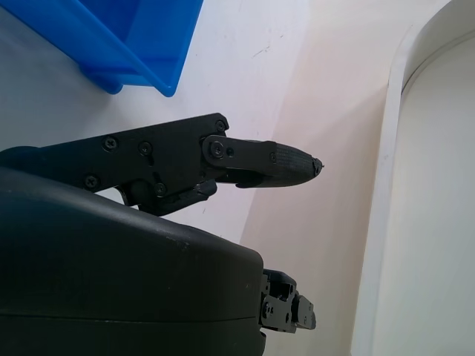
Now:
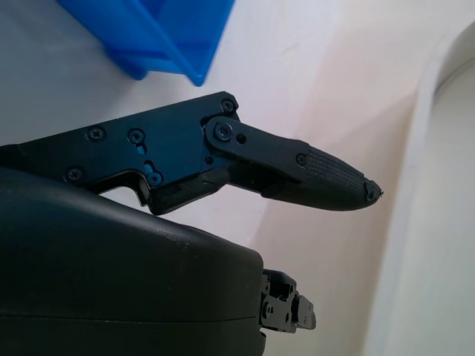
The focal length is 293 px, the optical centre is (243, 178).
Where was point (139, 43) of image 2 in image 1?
[111, 61]
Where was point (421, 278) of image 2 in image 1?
[403, 263]
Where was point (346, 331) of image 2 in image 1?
[337, 320]
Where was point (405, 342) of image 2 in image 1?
[392, 324]
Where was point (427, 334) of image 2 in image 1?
[412, 315]
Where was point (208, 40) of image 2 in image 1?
[176, 53]
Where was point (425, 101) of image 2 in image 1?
[395, 94]
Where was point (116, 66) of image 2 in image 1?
[92, 82]
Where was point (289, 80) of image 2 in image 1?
[264, 82]
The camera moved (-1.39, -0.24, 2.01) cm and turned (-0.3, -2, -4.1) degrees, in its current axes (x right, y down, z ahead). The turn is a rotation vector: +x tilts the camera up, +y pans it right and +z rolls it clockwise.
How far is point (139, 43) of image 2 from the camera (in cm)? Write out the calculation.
Match in image 1: (111, 61)
Lens distortion: small
Without the rotation = (111, 61) rotated by (0.3, 2, 4.1) degrees = (131, 52)
Parallax in y = 52 - 43 = 9 px, too small to triangulate
Depth ≈ 20.5 cm
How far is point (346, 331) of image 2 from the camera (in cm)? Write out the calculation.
Match in image 1: (337, 320)
Lens distortion: small
Without the rotation = (337, 320) rotated by (0.3, 2, 4.1) degrees = (338, 326)
Parallax in x = 338 - 346 = -8 px, too small to triangulate
Depth ≈ 64.9 cm
